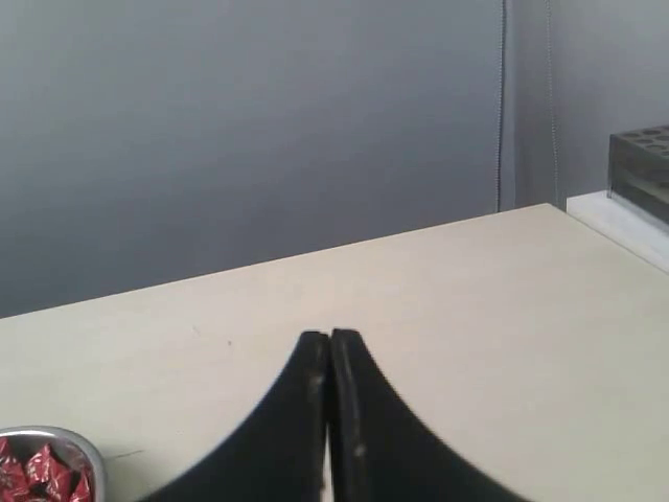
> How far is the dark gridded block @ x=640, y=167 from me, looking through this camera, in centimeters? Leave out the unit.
61.1
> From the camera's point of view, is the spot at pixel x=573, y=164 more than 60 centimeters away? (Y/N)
Y
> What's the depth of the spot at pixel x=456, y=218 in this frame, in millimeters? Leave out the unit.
872
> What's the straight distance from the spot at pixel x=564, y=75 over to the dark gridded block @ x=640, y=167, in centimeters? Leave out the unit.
24.8
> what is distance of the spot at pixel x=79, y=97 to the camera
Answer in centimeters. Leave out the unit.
71.6
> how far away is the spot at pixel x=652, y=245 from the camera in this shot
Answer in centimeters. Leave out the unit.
55.9
